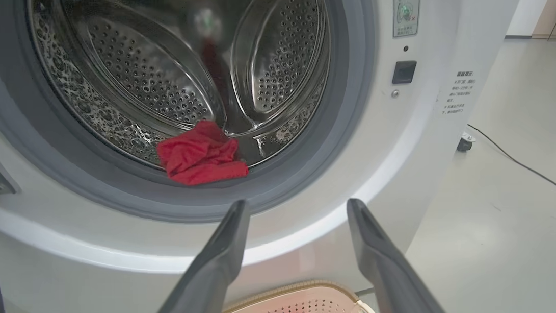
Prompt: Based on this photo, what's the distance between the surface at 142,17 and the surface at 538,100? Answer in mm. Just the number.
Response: 1793

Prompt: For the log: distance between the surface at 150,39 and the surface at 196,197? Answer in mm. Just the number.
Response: 343

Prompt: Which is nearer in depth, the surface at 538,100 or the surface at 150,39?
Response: surface at 150,39

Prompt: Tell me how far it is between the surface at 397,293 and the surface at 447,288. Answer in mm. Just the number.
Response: 585

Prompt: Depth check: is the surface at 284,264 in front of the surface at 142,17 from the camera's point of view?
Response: yes

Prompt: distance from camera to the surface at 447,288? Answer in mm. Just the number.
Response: 486

